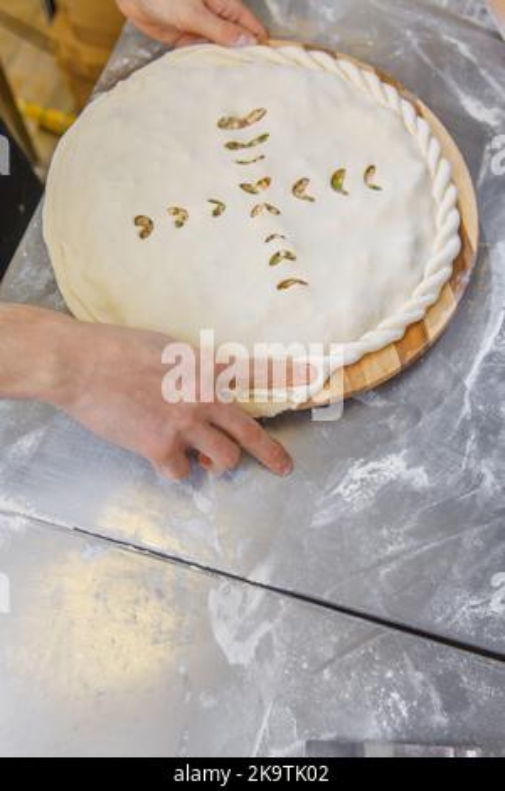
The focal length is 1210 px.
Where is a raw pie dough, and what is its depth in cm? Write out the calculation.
Location: (229, 248)
Opposite edges: (47, 191), (458, 214)
Size in the image = sqrt((458 - 47)^2 + (214 - 191)^2) = 412 px
Physical size: about 34.0 cm
Depth = focal length * physical size / size in the image = 1210 * 34.0 / 412 = 99.9 cm
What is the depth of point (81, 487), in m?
0.97
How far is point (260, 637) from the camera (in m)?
0.91
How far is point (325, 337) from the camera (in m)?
0.95
